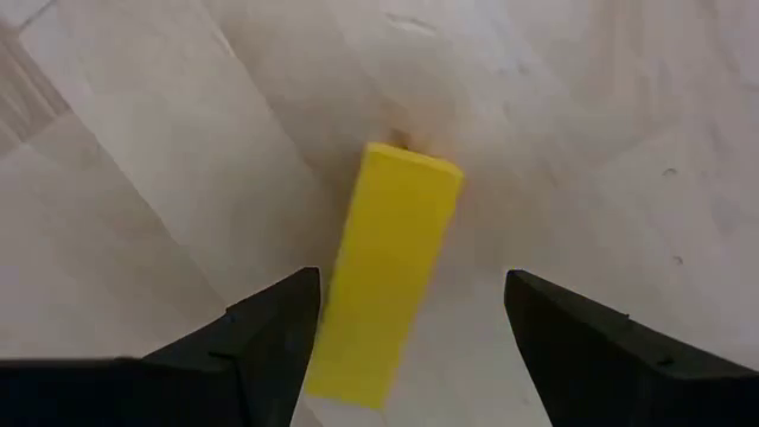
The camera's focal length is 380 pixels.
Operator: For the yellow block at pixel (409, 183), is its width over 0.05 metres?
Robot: no
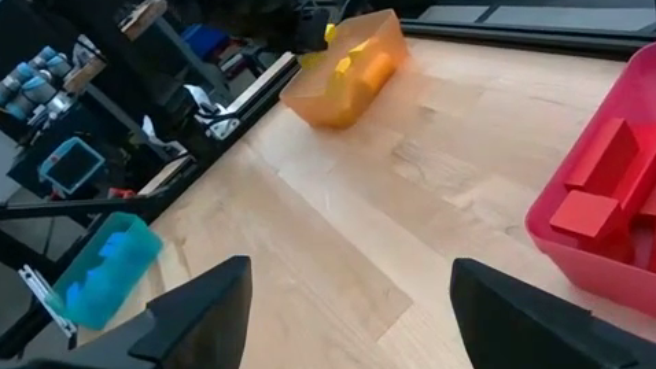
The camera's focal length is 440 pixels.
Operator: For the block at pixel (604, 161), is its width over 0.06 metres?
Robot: no
